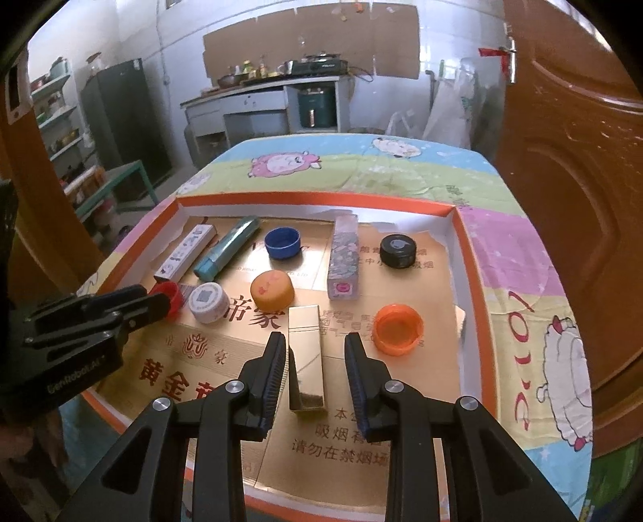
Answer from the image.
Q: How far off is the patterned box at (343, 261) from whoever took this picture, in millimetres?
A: Around 166 millimetres.
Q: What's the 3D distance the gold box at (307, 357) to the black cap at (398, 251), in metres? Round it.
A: Around 0.11 metres.
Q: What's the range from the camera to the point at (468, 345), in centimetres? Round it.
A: Around 13 centimetres.
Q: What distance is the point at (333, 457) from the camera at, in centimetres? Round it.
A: Around 10 centimetres.
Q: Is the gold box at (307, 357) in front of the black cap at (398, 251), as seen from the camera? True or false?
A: True.
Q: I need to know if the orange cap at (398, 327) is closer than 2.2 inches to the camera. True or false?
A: False.
